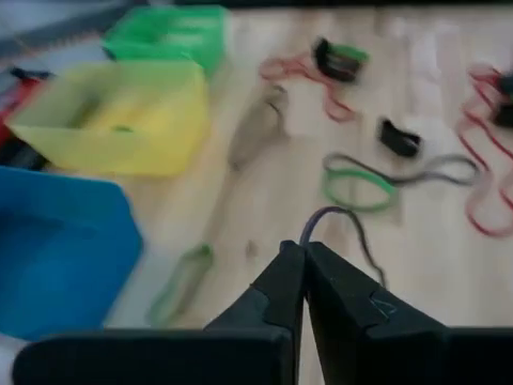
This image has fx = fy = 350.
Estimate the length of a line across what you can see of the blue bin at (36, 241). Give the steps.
Physical size: about 13.7 cm
Edges: (18, 337), (42, 173)
Apparent size = sqrt((42 - 18)^2 + (337 - 173)^2) = 166 px
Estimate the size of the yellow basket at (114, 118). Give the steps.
Physical size: about 20.9 cm
Edges: (11, 118), (208, 118)
Apparent size = 208 - 11 = 197 px
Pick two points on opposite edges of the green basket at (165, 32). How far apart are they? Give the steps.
Physical size: about 16.4 cm
Edges: (105, 38), (223, 41)
Apparent size = sqrt((223 - 105)^2 + (41 - 38)^2) = 118 px
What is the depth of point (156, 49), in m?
0.455
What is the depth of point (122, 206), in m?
0.276
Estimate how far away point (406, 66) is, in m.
0.452
